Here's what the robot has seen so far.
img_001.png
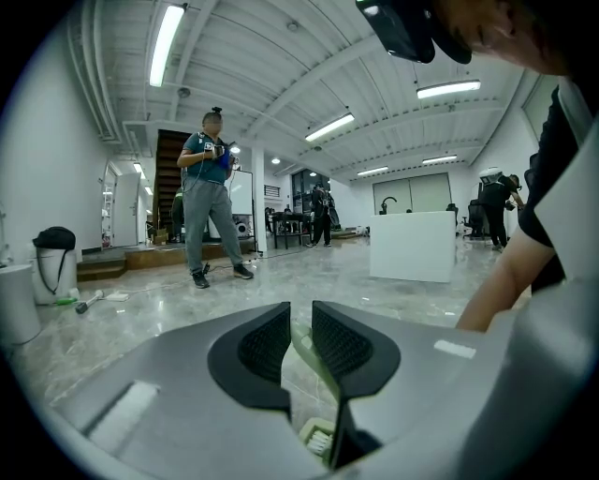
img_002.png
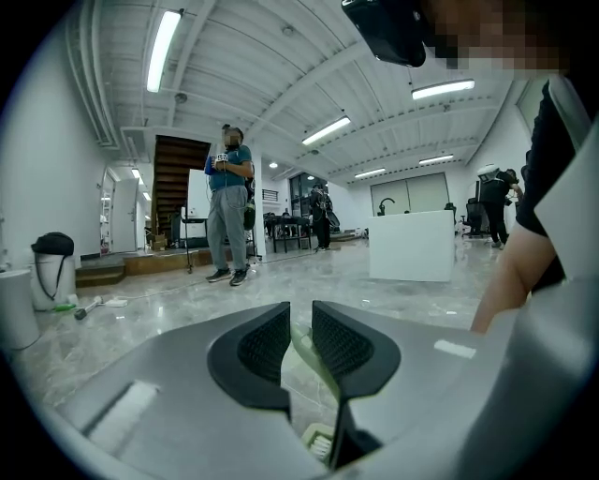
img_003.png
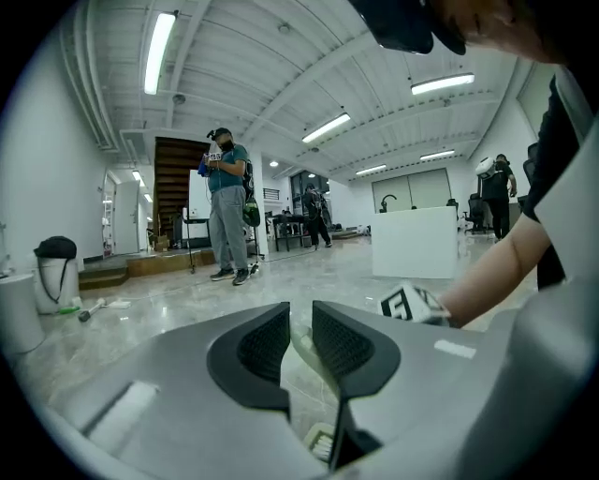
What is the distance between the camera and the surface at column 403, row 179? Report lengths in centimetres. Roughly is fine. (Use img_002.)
483
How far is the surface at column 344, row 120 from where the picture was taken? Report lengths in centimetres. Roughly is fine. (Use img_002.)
217
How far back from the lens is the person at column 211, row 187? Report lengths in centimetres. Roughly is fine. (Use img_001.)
117
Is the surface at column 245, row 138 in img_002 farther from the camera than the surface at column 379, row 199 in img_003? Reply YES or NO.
NO.
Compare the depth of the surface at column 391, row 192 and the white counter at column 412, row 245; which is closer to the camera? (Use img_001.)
white counter at column 412, row 245
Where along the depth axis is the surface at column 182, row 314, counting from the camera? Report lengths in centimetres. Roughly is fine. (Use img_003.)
71
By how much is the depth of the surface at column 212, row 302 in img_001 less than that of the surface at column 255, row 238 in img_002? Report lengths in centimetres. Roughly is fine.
221
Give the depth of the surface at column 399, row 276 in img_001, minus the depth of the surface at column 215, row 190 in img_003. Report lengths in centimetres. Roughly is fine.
-29
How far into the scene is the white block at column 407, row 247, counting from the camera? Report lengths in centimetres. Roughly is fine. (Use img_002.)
101
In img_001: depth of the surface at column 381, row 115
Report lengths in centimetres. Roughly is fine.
226
